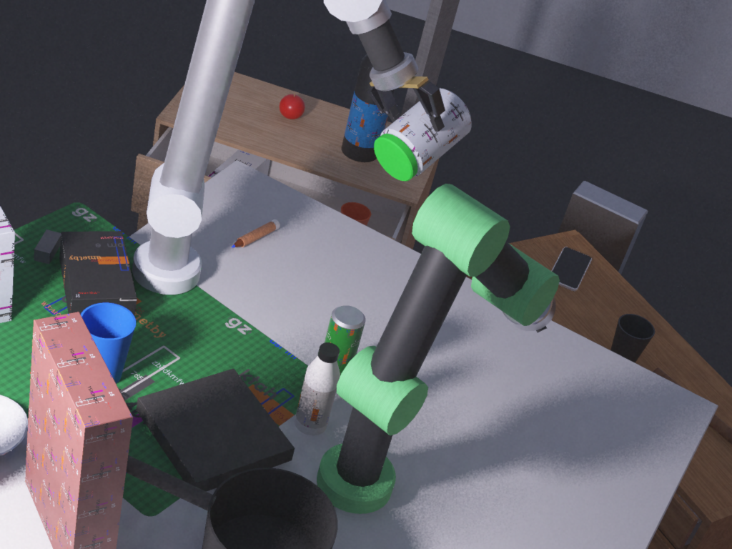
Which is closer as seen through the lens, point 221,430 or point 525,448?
point 221,430

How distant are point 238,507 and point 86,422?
1.195 feet

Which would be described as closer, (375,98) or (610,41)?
(375,98)

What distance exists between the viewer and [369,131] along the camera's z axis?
281.9cm

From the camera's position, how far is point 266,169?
299.7cm

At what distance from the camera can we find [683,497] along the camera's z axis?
243.1cm

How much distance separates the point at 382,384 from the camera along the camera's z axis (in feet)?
5.413

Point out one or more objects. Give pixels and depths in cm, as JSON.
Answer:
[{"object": "box", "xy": [75, 437], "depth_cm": 143.7}]

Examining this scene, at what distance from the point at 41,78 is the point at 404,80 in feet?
8.291

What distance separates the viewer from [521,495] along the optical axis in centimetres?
186.5

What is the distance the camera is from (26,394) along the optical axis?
1.817 meters

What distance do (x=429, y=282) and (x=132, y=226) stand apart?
214.2cm

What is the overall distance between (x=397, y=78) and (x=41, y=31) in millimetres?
2788

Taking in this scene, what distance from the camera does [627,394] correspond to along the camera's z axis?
2095 mm

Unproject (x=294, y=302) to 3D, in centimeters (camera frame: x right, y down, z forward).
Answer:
(-12.0, 4.6, 210.3)

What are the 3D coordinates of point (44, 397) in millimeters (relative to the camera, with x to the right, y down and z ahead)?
(-394, 151, 1529)

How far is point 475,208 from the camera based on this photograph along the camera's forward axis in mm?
1567

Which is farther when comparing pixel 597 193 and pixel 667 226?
pixel 667 226
